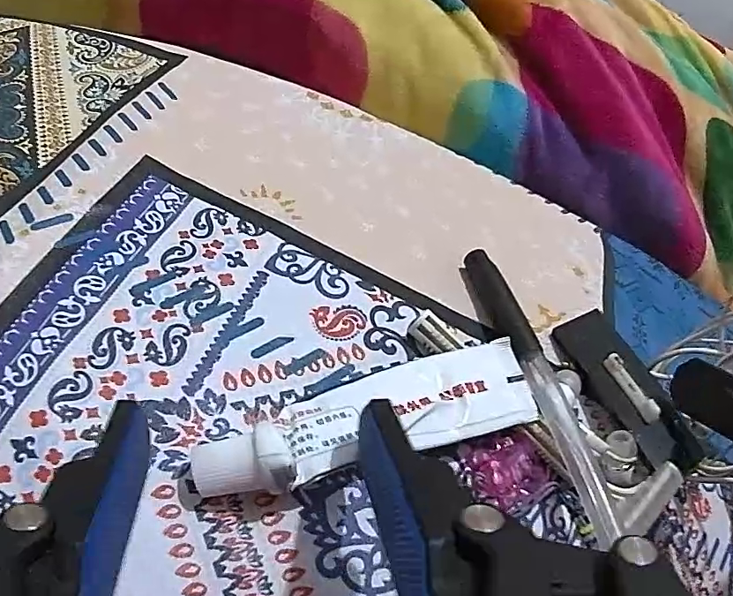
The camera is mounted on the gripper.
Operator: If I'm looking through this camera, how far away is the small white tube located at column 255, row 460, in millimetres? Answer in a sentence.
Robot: Along the camera's viewing axis, the small white tube located at column 255, row 460 is 117 millimetres out.
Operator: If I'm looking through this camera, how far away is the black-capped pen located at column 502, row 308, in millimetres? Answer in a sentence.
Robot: Along the camera's viewing axis, the black-capped pen located at column 502, row 308 is 186 millimetres out.
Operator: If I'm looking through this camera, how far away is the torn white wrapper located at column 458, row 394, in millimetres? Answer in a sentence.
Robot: Along the camera's viewing axis, the torn white wrapper located at column 458, row 394 is 153 millimetres out.
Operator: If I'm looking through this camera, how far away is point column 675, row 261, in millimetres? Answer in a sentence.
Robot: Along the camera's viewing axis, point column 675, row 261 is 304 millimetres out.
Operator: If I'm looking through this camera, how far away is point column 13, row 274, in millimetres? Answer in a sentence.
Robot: Along the camera's viewing axis, point column 13, row 274 is 134 millimetres out.
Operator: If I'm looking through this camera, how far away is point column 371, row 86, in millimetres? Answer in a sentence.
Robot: Along the camera's viewing axis, point column 371, row 86 is 288 millimetres out.
